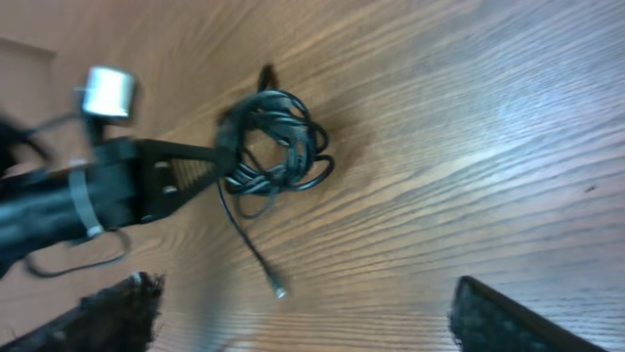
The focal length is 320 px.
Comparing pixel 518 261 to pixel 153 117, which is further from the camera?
pixel 153 117

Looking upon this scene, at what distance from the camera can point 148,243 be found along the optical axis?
55.1 cm

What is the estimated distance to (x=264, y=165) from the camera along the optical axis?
0.378m

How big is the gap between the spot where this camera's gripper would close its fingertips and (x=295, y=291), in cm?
27.7

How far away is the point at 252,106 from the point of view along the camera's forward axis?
281mm

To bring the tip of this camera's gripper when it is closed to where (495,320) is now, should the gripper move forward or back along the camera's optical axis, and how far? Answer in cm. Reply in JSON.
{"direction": "back", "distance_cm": 2.0}

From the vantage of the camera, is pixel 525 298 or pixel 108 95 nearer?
pixel 525 298

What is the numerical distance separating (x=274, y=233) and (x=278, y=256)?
2.7 centimetres

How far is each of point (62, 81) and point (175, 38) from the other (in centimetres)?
53.7

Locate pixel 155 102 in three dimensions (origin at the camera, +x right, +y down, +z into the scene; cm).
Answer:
(-25.7, -12.0, 52.5)

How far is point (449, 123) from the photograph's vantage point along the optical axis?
25.3 cm

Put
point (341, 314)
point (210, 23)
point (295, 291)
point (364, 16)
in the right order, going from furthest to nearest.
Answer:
1. point (210, 23)
2. point (295, 291)
3. point (341, 314)
4. point (364, 16)

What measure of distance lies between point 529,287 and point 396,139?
149 millimetres

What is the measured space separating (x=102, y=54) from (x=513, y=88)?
74.8 centimetres

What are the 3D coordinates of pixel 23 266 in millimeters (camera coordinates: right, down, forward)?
(-680, 219, 746)

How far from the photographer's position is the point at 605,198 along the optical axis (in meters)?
0.199

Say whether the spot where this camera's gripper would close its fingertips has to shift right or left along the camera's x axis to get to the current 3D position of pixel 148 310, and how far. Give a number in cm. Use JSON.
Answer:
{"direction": "left", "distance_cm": 4.4}

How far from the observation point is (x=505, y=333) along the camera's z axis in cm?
7.2

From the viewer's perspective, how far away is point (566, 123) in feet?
0.686

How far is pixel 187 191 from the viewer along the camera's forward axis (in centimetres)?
26.8

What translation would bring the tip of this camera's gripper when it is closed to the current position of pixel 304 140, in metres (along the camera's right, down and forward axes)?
(-0.004, -0.062, 0.163)

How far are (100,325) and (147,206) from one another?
19.7cm

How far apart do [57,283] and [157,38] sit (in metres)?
0.681

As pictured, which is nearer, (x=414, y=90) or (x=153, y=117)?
(x=414, y=90)

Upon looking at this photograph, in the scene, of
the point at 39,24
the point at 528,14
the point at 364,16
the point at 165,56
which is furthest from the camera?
the point at 39,24

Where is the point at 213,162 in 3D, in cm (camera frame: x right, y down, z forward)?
(-8.6, -1.0, 28.3)

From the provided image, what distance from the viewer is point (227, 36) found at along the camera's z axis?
0.413 metres
